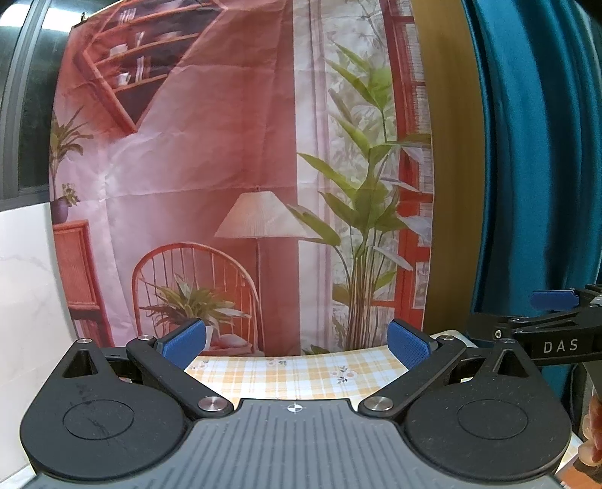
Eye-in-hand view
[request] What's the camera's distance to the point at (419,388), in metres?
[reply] That's 0.064 m.
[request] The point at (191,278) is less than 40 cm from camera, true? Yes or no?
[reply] No
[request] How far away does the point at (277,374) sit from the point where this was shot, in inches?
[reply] Somewhere near 23.7 in.
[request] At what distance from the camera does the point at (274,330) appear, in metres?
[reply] Maybe 0.743 m.
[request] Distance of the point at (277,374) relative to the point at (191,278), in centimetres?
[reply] About 32.3 cm, straight-line.
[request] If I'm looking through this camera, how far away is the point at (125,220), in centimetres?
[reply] Looks like 64.9 cm.
